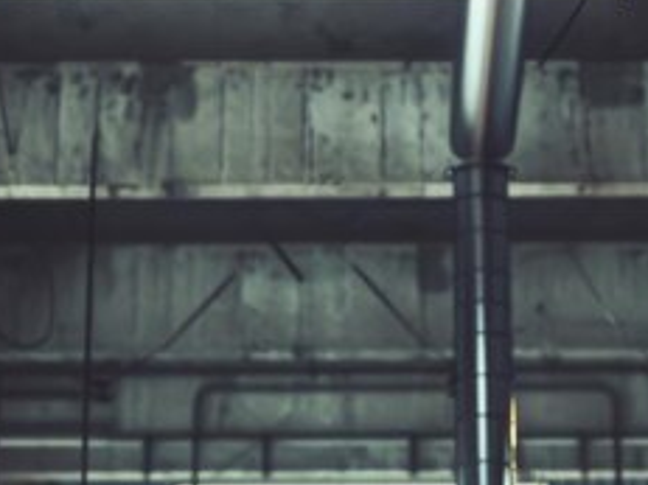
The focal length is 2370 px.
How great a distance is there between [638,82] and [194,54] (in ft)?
5.60

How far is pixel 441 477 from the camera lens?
12.2m

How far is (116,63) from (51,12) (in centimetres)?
43

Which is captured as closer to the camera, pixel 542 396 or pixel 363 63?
pixel 363 63

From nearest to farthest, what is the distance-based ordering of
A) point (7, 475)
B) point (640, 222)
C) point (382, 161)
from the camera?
point (382, 161) → point (640, 222) → point (7, 475)

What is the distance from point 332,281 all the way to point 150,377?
1429 millimetres

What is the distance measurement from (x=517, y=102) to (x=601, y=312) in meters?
2.53

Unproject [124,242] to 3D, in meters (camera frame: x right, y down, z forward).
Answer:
(-0.91, 0.00, 10.94)

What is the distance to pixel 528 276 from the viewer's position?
10.8 meters

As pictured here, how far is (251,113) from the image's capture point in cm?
906

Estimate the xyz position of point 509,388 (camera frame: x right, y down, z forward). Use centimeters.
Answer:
(72, 56, 916)

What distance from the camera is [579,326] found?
35.1 feet

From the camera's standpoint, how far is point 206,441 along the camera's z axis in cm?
1228

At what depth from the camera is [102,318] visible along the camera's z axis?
35.5 ft

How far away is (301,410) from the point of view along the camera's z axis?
12.0m

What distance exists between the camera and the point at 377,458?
1252cm

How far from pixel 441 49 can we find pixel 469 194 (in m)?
0.65

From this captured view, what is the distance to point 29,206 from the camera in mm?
10532

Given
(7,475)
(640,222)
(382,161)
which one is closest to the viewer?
(382,161)

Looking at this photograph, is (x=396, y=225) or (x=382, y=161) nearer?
(x=382, y=161)

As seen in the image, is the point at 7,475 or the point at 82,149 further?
the point at 7,475

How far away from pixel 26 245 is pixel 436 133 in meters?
2.66

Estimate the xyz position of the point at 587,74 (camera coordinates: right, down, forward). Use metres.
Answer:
(1.02, -0.65, 9.14)
